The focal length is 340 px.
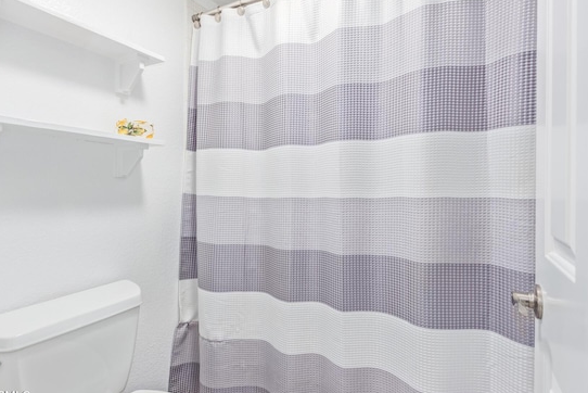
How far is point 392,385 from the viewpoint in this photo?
115cm

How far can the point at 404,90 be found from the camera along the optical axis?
1.11 meters

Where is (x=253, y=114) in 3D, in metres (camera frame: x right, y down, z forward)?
(-0.18, -0.36, 1.49)

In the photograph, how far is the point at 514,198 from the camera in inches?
35.2

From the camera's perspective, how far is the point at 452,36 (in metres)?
1.02

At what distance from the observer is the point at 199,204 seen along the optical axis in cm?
155

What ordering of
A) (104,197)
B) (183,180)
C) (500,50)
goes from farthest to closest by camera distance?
(183,180) → (104,197) → (500,50)

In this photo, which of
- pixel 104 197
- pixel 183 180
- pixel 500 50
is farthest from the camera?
pixel 183 180

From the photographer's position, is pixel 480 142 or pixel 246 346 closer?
pixel 480 142

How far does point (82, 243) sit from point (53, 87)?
528mm

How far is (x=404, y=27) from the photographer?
3.63 feet

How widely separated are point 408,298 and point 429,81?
27.1 inches

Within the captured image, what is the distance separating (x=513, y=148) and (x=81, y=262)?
1.40 metres

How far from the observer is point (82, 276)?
1.19 meters

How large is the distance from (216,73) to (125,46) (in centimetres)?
46

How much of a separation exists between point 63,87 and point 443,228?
1313 mm

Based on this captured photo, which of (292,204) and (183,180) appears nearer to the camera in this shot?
(292,204)

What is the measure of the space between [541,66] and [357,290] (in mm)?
861

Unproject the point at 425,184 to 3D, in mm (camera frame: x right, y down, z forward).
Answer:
(409, -40, 1041)

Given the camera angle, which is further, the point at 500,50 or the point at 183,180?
the point at 183,180

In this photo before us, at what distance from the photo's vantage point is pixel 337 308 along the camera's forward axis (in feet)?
4.07

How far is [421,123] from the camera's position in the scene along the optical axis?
105 cm

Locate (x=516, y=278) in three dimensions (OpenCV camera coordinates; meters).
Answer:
(0.59, 0.21, 0.89)
